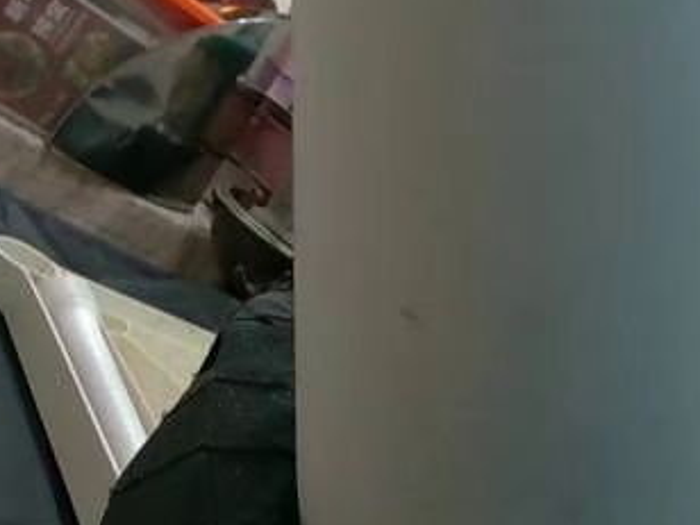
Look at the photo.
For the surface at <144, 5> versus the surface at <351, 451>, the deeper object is the surface at <144, 5>.
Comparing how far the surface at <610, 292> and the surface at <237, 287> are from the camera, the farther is the surface at <237, 287>.
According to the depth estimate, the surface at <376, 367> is 5.7 cm from the camera.
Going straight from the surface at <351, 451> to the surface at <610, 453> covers 1.6 cm.
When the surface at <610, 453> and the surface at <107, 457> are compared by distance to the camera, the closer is the surface at <610, 453>.
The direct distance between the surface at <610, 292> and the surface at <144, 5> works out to 134.7 cm.
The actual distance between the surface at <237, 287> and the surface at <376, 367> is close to 118.0 cm.
